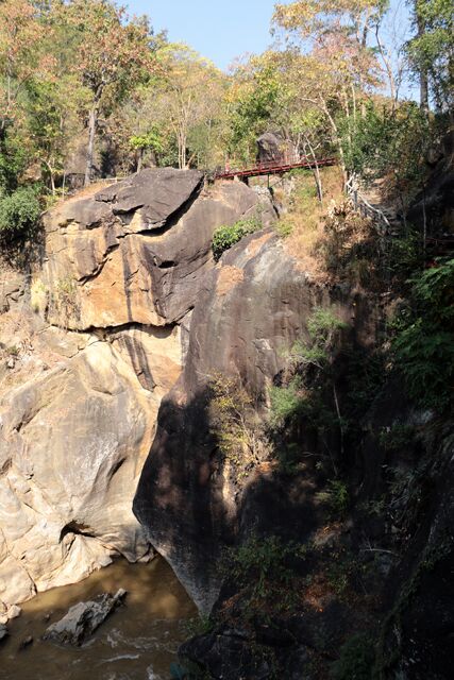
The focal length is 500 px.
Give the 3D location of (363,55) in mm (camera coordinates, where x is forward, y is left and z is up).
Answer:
(17891, -4887, 10212)

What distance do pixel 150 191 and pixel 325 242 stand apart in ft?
28.3

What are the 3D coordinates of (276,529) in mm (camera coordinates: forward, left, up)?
(12422, -1246, -4731)

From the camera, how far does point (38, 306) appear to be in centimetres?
2350

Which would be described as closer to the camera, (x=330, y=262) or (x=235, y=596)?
(x=235, y=596)

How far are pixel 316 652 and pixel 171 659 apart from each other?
7.61m

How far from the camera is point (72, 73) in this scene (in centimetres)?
2895

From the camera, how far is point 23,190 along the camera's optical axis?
23281 mm

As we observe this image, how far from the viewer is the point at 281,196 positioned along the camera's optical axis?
20.7 m

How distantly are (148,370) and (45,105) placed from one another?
1433 centimetres

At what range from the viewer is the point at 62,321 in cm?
2280

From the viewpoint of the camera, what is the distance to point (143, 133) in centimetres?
2747

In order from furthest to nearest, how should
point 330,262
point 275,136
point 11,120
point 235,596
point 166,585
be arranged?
1. point 275,136
2. point 11,120
3. point 166,585
4. point 330,262
5. point 235,596

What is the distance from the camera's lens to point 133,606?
57.0ft

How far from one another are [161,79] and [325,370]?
23.8 meters

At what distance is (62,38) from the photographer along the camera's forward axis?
3422 cm

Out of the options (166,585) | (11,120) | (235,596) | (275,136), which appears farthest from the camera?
(275,136)

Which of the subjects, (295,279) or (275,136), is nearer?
(295,279)

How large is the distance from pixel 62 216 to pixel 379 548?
18.8 meters

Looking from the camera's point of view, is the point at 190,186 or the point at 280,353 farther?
the point at 190,186

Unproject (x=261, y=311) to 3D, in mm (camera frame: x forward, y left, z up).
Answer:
(15555, -1062, 880)

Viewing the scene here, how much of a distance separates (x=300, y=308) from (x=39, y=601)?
13.9 m

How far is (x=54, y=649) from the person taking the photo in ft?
51.1
